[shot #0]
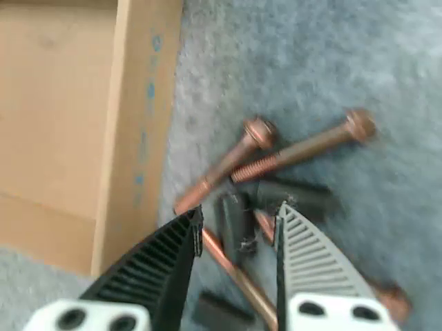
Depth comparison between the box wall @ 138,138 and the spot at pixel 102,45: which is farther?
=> spot at pixel 102,45
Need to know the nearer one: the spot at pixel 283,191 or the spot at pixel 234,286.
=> spot at pixel 283,191
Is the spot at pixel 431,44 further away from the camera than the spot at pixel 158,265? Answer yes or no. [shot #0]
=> yes
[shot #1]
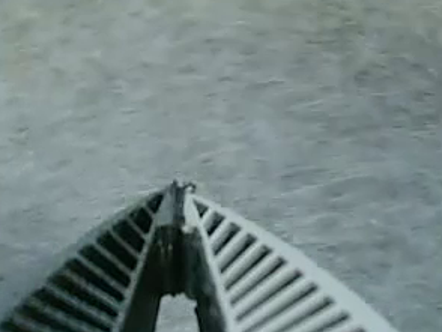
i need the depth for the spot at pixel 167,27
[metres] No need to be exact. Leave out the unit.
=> 0.31
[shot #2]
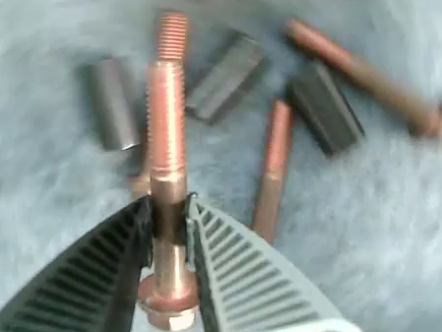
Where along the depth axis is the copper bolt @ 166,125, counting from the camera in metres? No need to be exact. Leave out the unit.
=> 0.13
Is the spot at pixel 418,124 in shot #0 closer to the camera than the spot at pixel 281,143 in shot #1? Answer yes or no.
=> yes
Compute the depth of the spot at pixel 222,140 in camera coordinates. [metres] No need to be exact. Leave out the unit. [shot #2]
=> 0.18
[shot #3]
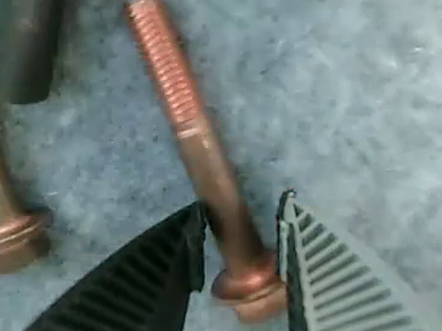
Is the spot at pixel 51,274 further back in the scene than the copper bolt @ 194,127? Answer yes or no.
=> yes
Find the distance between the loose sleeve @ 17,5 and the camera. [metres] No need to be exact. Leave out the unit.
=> 0.11
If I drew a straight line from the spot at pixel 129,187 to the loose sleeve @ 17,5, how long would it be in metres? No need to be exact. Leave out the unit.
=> 0.05
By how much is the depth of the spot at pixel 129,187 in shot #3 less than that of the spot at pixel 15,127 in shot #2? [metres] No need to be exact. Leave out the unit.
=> 0.04
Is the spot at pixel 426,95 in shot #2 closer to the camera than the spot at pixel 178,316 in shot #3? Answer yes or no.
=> no
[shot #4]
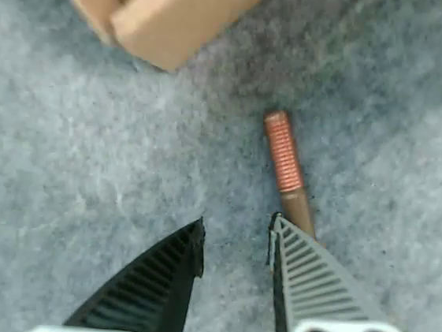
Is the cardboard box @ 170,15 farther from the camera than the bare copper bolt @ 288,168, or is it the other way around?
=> bare copper bolt
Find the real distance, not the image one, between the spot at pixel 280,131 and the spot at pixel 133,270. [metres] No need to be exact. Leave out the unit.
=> 0.06
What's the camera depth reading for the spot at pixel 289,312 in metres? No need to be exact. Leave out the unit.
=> 0.08
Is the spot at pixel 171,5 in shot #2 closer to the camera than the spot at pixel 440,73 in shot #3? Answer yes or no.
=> no
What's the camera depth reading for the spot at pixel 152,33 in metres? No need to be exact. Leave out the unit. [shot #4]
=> 0.08
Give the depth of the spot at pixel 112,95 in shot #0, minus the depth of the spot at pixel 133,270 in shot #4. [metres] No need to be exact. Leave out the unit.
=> 0.03
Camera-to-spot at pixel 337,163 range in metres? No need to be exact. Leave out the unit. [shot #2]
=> 0.19
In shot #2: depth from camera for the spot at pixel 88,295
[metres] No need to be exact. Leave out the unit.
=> 0.09
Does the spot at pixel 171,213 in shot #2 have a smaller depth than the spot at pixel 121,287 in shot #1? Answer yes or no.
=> no
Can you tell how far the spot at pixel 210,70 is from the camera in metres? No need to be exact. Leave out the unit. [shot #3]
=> 0.13
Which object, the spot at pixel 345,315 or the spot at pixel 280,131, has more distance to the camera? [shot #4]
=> spot at pixel 280,131
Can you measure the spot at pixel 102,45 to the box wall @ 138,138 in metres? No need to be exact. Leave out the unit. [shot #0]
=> 0.08
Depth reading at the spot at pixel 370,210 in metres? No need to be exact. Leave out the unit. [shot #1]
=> 0.24
